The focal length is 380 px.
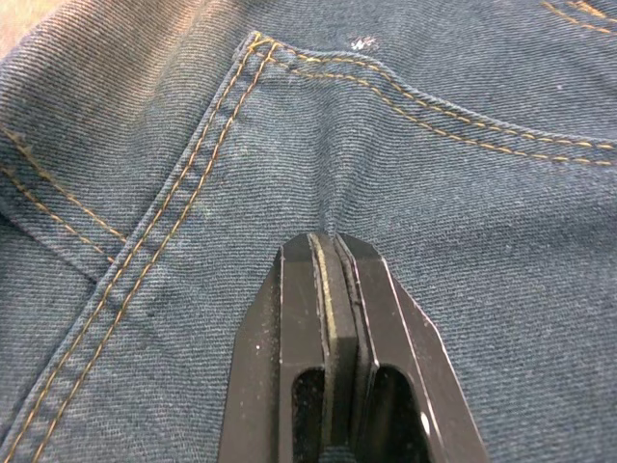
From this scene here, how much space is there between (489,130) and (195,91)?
3.32 inches

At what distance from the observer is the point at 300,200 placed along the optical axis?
0.10 m

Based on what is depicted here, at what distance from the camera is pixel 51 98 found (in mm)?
96

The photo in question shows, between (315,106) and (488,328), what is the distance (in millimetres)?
75

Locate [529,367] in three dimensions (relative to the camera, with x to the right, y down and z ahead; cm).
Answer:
(4.7, 2.9, 8.0)

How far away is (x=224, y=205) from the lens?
10.1 cm

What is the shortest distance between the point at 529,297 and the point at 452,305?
1.8 cm

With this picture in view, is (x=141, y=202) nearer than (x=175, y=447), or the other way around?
(x=175, y=447)

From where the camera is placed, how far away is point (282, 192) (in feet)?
0.34

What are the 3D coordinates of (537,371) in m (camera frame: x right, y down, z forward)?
(0.049, 0.029, 0.079)

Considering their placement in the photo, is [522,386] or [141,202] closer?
[522,386]

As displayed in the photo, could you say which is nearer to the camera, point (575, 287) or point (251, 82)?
point (575, 287)

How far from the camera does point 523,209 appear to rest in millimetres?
92

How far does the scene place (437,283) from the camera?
0.09 meters

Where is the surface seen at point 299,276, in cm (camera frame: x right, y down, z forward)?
(-0.1, 0.8, 7.0)

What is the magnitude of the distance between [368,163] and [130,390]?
0.263ft

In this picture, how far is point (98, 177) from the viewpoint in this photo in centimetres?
10.1

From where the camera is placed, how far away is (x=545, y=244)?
91 mm

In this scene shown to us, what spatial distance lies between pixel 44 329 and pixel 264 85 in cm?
8.7

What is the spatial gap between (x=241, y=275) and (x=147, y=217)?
0.093 ft

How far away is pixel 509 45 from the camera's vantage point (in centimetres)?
11.7
